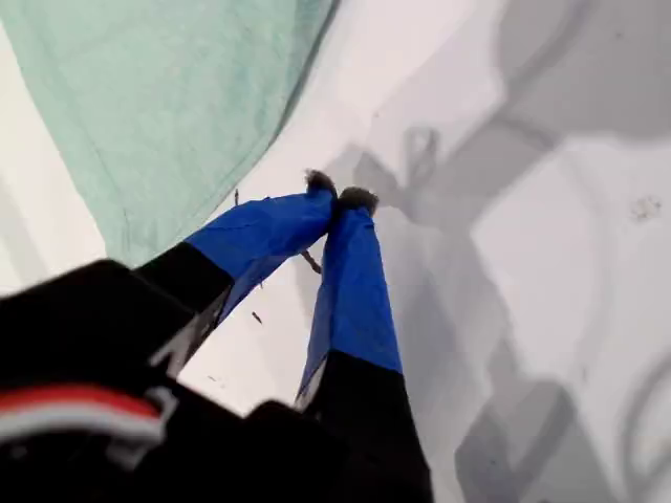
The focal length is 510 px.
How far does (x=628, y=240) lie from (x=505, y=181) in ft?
0.105

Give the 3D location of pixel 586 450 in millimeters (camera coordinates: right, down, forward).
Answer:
(68, 53, 139)

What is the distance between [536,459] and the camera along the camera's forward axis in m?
0.147

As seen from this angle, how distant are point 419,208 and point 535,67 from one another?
4.7cm

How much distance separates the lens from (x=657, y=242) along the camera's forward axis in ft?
0.395

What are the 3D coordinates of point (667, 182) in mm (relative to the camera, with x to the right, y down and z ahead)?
(75, -15, 117)

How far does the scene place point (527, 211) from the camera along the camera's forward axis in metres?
0.135

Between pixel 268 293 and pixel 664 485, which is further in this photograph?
pixel 268 293

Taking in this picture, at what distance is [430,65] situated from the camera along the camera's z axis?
14.2 centimetres

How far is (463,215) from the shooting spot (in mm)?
145

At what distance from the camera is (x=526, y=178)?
0.134 meters

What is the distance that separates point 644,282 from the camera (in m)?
0.124

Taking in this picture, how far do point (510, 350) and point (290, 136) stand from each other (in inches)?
3.80

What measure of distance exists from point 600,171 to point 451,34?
0.052 meters

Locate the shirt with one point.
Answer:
(158, 94)

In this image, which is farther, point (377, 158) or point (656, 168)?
point (377, 158)

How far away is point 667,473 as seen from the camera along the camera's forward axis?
12.8 cm

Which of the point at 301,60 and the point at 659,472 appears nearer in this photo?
the point at 659,472
